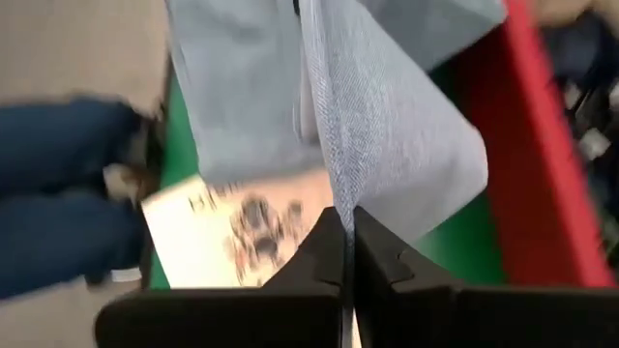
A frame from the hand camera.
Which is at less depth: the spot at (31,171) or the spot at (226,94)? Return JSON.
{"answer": "spot at (226,94)"}
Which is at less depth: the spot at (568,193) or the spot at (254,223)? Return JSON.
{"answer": "spot at (568,193)"}
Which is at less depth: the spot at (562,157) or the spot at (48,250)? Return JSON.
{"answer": "spot at (562,157)"}
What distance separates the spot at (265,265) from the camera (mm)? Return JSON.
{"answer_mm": 448}
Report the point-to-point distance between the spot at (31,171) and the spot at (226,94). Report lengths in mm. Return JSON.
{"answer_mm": 447}
